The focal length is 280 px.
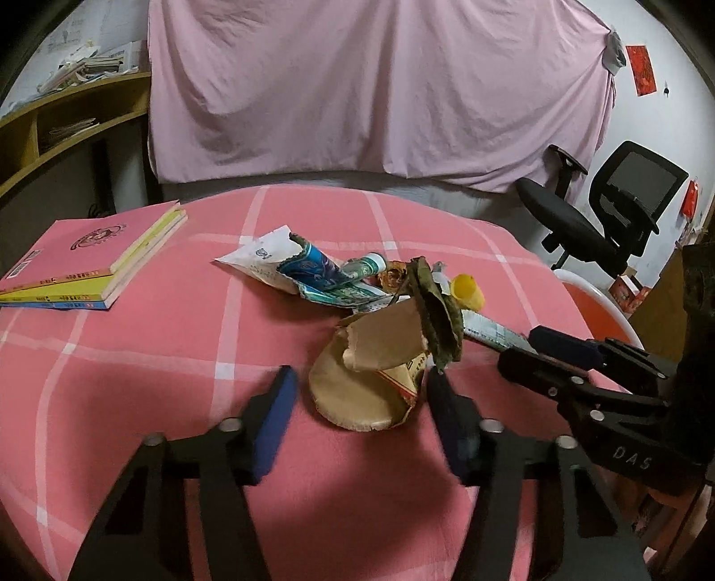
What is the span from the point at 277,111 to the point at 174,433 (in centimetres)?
90.8

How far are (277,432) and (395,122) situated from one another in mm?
905

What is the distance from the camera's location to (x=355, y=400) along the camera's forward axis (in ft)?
0.349

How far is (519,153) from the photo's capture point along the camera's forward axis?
2.772ft

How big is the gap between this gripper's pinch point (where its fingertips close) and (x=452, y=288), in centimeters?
7.1

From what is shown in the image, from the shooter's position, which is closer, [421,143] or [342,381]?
[342,381]

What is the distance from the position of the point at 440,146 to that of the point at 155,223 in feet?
3.069

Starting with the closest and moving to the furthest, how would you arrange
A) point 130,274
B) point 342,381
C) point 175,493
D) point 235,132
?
point 175,493
point 342,381
point 130,274
point 235,132

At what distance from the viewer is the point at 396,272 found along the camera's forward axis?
0.178 m

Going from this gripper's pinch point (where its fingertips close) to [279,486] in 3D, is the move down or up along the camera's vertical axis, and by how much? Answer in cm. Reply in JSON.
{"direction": "down", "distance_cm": 3.4}

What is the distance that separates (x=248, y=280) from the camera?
0.511ft

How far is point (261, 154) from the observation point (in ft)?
2.579

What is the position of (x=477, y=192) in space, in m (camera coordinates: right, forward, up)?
(0.487, 0.996, 0.451)

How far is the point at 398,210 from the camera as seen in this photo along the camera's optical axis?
9.73 inches

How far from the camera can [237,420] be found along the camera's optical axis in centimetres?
7.6

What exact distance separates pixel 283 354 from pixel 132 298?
106 millimetres

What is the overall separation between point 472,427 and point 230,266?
0.520ft

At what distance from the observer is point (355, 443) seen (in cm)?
10.1

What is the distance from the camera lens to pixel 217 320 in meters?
0.131

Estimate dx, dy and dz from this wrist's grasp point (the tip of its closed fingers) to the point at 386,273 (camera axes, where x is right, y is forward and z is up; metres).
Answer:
(0.018, 0.046, 0.053)

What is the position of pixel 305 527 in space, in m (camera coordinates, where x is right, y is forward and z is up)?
(-0.019, 0.073, -0.081)

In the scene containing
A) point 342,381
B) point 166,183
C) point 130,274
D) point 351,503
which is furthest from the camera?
point 166,183

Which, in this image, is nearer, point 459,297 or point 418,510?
point 418,510

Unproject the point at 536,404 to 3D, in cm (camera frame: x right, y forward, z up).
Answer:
(10.0, 12.3, -5.8)

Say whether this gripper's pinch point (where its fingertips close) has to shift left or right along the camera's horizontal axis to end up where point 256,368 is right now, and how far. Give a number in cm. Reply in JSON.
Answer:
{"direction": "left", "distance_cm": 4.7}

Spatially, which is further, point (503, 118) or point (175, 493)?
point (503, 118)

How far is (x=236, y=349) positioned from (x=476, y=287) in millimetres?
134
